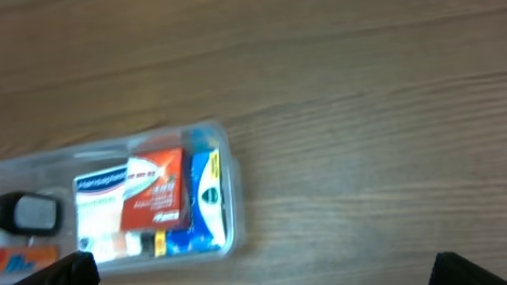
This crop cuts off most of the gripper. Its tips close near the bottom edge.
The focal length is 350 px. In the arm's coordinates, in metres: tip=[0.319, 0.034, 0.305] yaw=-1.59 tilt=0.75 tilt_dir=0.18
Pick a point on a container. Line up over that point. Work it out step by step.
Container: pixel (38, 166)
Spot straight below the gripper: (311, 256)
Gap right in the picture ≈ -0.337 m
Gap up in the picture ≈ 0.106 m
Picture right, in the arm's axes = (cos(yaw), sin(yaw)) = (cos(-1.59), sin(-1.59)) = (-0.019, -1.000)
Picture up, in the arm's axes = (-sin(yaw), cos(yaw)) = (1.000, -0.019)
Move = gap right × picture right + gap up × picture up = -0.337 × (-0.019, -1.000) + 0.106 × (1.000, -0.019) = (0.112, 0.335) m
New position = tip + move = (0.319, 0.034) + (0.112, 0.335) = (0.431, 0.369) m
Distance to move = √(0.112² + 0.335²) = 0.353 m
Lined up before the move (within 0.02 m)? 0.353 ≥ 0.02, so no
